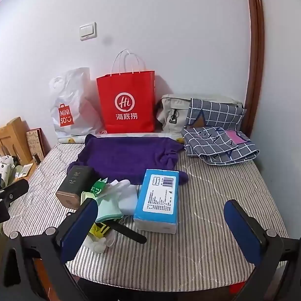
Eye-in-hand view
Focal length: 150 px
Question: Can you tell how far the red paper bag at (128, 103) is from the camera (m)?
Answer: 0.604 meters.

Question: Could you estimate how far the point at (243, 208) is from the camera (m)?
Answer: 0.338 meters.

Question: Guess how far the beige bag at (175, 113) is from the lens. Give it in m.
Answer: 0.617 meters.

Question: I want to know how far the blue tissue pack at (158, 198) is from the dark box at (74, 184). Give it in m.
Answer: 0.227 meters.

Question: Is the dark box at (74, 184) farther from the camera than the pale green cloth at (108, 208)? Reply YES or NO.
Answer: YES.

